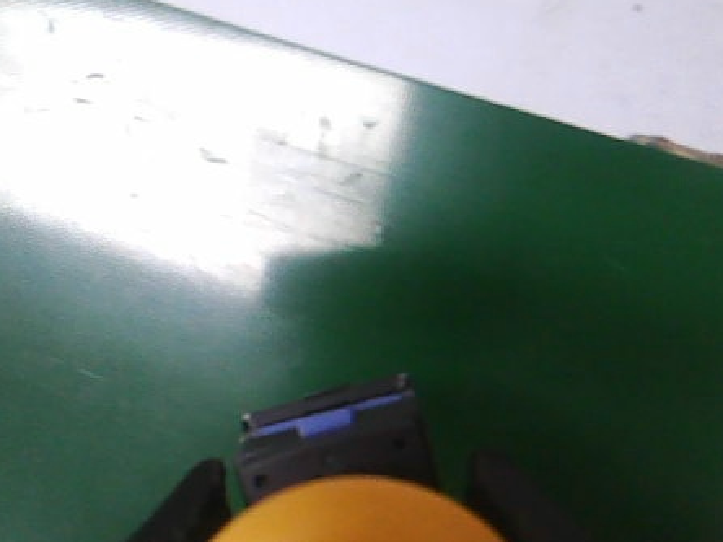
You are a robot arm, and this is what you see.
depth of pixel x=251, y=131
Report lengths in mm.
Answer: 190 mm
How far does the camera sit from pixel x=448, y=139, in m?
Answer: 0.191 m
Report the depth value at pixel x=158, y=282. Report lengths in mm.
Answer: 189 mm
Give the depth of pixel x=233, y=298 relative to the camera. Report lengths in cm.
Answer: 19.0 cm
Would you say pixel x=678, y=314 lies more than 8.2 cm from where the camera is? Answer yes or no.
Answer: Yes
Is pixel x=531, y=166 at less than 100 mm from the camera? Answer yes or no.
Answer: No
